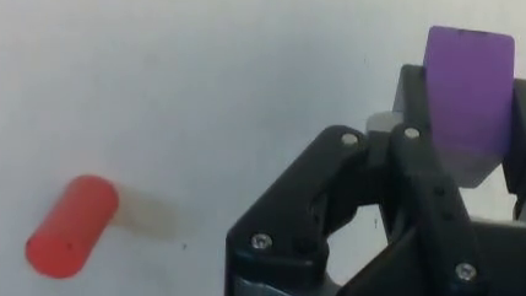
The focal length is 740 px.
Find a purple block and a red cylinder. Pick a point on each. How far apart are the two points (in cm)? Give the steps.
Purple block: at (470, 64), depth ≈ 22.0 cm
Red cylinder: at (58, 248), depth ≈ 36.5 cm
Gap across the image ≈ 18.8 cm
Depth gap = 36.5 − 22.0 = 14.5 cm
Total distance = √(gap across the image² + depth gap²) = √(18.8² + 14.5²) = 23.7 cm
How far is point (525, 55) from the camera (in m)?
0.375
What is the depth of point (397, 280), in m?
0.143
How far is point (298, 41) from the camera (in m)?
0.371
